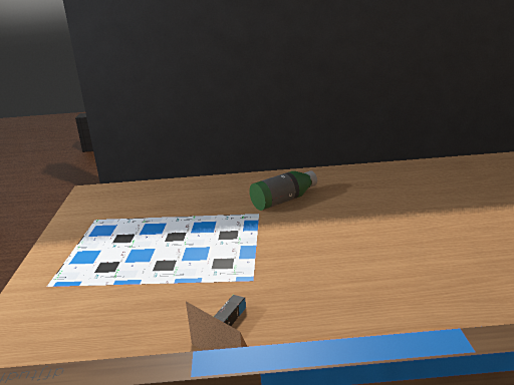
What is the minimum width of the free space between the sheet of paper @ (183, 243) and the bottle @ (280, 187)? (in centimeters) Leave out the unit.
1

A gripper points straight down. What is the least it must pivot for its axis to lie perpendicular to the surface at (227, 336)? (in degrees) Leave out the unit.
90

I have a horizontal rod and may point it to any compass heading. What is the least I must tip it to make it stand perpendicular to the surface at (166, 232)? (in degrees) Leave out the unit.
90

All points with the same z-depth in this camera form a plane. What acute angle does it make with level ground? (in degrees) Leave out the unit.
66

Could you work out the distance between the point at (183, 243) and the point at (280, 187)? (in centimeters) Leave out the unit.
20

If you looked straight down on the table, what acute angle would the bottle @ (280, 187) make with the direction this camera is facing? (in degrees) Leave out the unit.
57

